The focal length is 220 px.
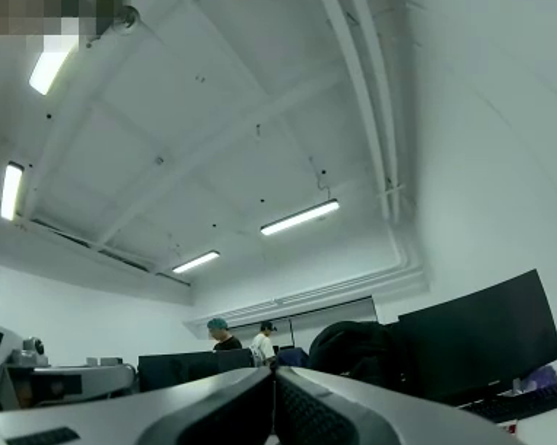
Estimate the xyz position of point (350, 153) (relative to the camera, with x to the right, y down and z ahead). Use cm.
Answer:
(94.4, -92.6, 286.6)

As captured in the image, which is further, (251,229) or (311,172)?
(251,229)

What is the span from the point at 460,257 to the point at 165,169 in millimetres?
3458

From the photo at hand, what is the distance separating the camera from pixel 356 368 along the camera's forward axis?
1.662 ft

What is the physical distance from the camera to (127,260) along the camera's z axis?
418.2 centimetres

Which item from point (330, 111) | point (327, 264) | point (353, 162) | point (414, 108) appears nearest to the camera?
point (414, 108)

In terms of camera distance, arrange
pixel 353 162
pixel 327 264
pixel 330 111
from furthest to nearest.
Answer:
pixel 327 264
pixel 353 162
pixel 330 111

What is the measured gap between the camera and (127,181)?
2726mm

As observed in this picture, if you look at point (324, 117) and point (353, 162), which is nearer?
point (324, 117)

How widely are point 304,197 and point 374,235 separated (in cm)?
135.4

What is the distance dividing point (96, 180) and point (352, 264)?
409.5cm

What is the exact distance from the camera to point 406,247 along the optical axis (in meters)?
3.24

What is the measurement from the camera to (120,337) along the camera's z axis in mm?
3301

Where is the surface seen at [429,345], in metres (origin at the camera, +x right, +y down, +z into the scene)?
(0.602, 0.457, 0.676)

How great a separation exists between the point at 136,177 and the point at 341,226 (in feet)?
10.97

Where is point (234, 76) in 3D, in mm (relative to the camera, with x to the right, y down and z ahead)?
(-417, -1414, 1985)

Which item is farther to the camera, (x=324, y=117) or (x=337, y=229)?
(x=337, y=229)

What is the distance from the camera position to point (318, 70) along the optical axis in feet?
6.52

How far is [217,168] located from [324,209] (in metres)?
1.48

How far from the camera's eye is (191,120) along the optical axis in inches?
89.86

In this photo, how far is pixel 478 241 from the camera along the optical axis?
131.1 cm

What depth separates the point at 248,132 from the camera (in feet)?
7.75

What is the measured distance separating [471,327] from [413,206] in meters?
2.73
